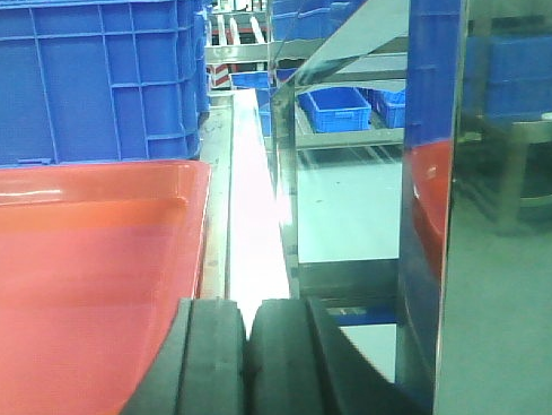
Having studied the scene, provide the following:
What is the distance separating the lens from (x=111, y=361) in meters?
0.279

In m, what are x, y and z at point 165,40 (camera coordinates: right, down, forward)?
(-0.104, -0.158, 0.519)

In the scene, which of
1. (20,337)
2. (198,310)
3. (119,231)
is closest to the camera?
(198,310)

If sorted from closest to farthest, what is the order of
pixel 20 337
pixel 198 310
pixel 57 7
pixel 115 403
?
pixel 198 310, pixel 115 403, pixel 20 337, pixel 57 7

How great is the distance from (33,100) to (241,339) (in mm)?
505

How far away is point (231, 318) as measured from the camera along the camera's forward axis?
102 mm

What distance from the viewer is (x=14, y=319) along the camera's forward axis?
1.030 feet

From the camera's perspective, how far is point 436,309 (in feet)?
0.631

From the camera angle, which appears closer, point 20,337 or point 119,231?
point 20,337

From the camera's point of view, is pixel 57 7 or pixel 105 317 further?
pixel 57 7

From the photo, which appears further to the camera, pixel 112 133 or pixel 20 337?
pixel 112 133

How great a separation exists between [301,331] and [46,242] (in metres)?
0.354

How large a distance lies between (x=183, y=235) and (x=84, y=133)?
10.34 inches

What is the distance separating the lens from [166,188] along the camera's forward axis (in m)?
0.474

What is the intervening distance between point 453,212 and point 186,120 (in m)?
0.425

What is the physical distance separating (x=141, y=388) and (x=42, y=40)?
0.502 meters

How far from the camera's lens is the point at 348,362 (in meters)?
0.090

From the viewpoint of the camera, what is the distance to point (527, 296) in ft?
0.601

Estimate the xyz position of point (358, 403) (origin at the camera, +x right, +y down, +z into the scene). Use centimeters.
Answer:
(1.1, 2.7, 7.9)

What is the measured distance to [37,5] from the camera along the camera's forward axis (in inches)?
19.40

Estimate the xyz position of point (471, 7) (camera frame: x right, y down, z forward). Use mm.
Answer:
(53, -55, 156)

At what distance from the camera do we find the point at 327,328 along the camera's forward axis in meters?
0.100

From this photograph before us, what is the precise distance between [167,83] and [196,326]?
1.524 ft
